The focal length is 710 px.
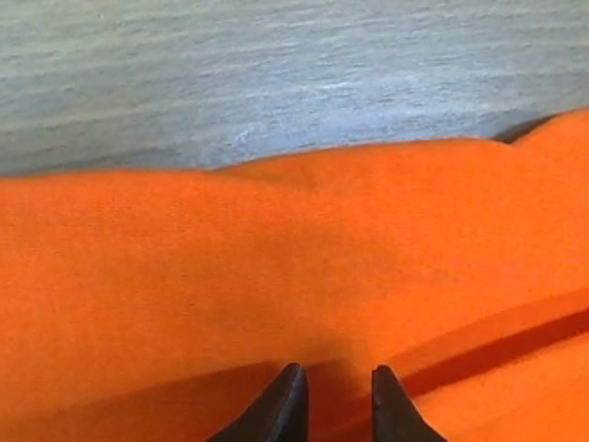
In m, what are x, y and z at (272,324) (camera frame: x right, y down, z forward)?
(-0.005, 0.022, 0.151)

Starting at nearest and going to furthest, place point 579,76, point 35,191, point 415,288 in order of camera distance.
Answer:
point 35,191 < point 415,288 < point 579,76

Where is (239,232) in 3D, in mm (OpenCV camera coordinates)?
(-11, 3, 145)

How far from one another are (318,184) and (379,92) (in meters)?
0.032

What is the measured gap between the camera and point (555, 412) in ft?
0.588

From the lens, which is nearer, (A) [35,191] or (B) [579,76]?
(A) [35,191]

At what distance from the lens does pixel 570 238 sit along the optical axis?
0.535ft

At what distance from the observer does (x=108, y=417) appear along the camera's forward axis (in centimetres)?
14.4

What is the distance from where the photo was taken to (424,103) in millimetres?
170

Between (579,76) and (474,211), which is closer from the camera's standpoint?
(474,211)

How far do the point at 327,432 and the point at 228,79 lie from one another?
8.0 centimetres

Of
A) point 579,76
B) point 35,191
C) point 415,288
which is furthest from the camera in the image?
point 579,76

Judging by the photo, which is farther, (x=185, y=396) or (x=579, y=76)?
(x=579, y=76)

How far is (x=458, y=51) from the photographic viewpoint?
0.172m

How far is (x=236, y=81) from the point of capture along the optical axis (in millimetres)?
156

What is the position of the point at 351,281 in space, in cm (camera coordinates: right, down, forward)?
(1.2, 1.3, 15.2)

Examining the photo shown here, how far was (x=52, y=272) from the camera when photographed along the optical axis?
0.139m

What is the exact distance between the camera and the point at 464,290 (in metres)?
0.160

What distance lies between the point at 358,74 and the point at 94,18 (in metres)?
0.057

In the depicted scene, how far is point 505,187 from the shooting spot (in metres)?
0.157

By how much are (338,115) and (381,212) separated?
2.7 centimetres

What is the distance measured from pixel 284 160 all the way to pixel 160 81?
0.030m

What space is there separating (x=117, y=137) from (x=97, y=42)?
0.019 meters
